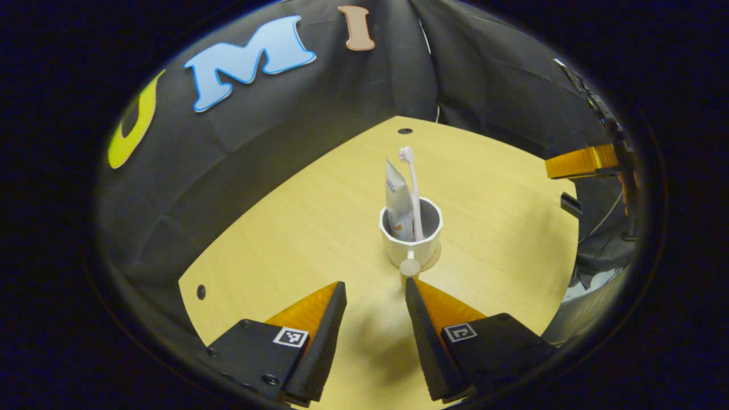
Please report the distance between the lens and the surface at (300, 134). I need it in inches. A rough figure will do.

about 15 in

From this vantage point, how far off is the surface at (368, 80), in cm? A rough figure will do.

about 38 cm

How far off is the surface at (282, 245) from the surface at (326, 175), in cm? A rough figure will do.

about 21 cm

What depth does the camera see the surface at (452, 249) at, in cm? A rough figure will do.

about 25 cm

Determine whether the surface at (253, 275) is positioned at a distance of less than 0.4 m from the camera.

yep

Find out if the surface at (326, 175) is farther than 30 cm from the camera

yep

